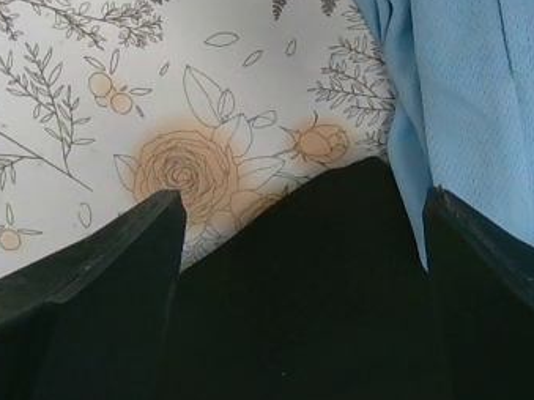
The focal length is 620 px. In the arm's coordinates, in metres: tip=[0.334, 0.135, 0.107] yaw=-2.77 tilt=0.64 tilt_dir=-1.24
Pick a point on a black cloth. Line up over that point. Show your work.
Black cloth: pixel (301, 383)
Going straight down, the gripper lands at: (298, 117)
Offset right in the image ≈ 0.001 m
Offset up in the image ≈ -0.108 m
Image right, in the arm's axes = (cos(yaw), sin(yaw)) = (cos(-2.77), sin(-2.77)) = (-0.932, -0.363)
Image up, in the arm's axes = (-sin(yaw), cos(yaw)) = (0.363, -0.932)
Move = offset right * image right + offset up * image up = 0.001 * (-0.932, -0.363) + (-0.108) * (0.363, -0.932) = (-0.040, 0.100) m
Goal = tip + move = (0.334, 0.135) + (-0.040, 0.100) = (0.294, 0.235) m
Distance to move = sqrt((-0.040)^2 + 0.100^2) = 0.108 m
Lined up already (within 0.02 m)? 0.108 >= 0.02, so no
